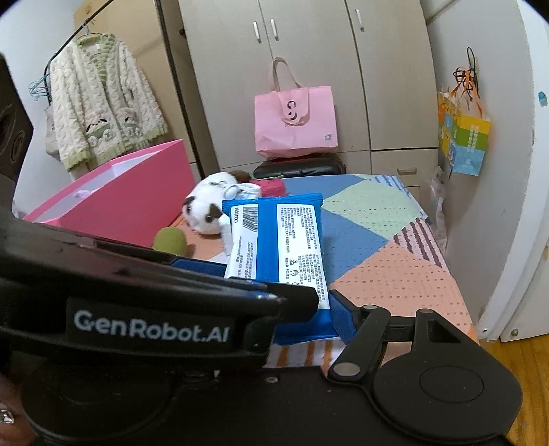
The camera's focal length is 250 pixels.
Q1. I'd like to know which is nearer the camera: the cardigan at (103, 103) or the pink box at (127, 196).
A1. the pink box

Q2. I'd like to know which is nearer the camera: the point at (117, 236) or the point at (366, 86).
A2. the point at (117, 236)

Q3. I'd like to know which is nearer the camera: the point at (439, 160) or the point at (240, 251).
A3. the point at (240, 251)

Q4. I'd like to know which is nearer the camera: the point at (464, 318) or the point at (173, 48).
A4. the point at (464, 318)

Q5. How far does the camera sit from the point at (307, 315), in centimetres?
A5. 10.5 cm

Q6. What distance is there between the cardigan at (103, 103) and the pink box at (127, 196), in centimetres?
A6. 91.2 cm

